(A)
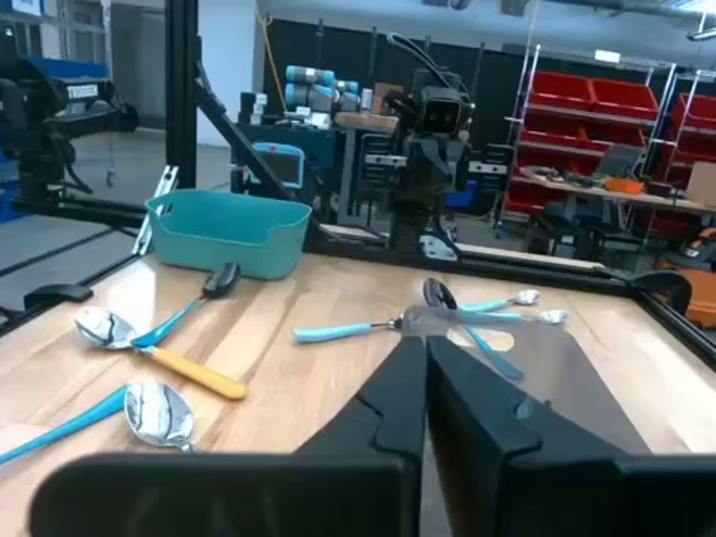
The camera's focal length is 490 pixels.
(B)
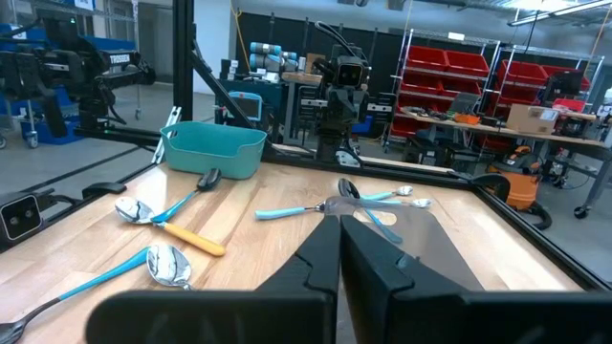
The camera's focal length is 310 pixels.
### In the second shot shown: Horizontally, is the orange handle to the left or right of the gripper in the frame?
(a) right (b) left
(b)

